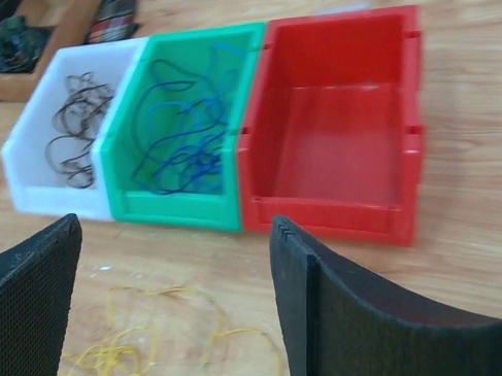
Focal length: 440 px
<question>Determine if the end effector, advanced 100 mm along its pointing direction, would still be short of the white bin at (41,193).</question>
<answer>Yes.</answer>
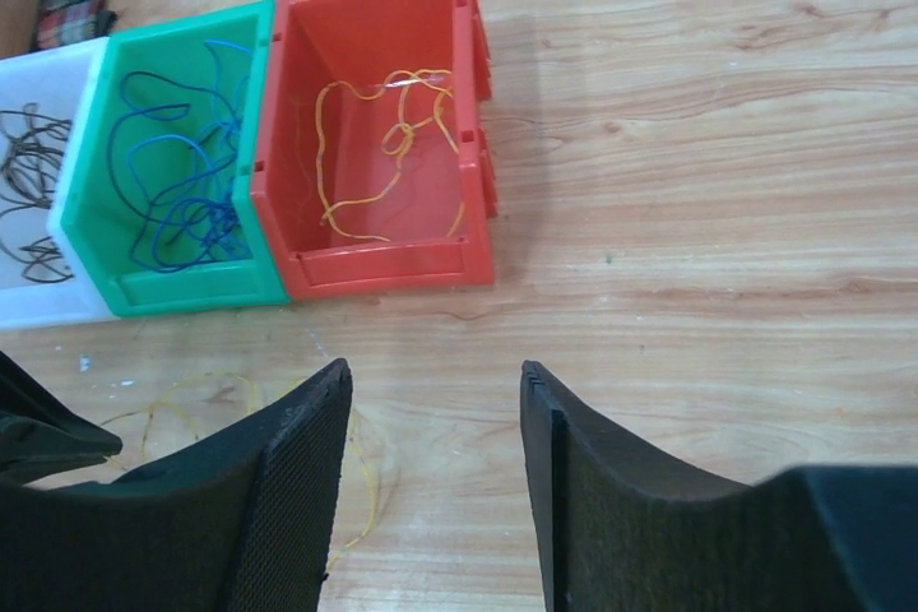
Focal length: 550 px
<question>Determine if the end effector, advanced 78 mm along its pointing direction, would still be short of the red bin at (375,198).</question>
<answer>Yes.</answer>
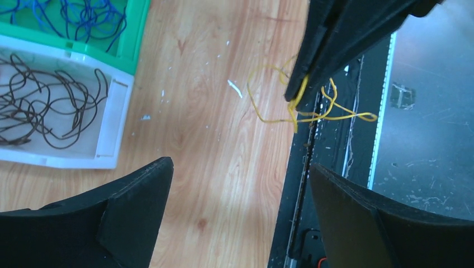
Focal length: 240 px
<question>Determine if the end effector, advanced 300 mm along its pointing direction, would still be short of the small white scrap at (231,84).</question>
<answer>No.</answer>
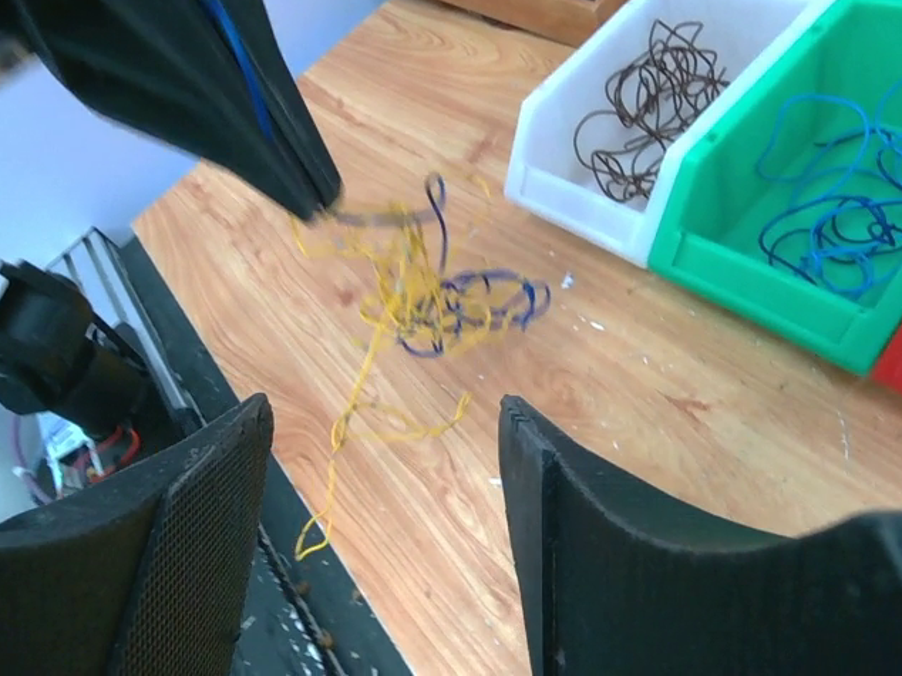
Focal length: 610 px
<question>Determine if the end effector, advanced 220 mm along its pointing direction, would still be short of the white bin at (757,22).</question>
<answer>Yes.</answer>
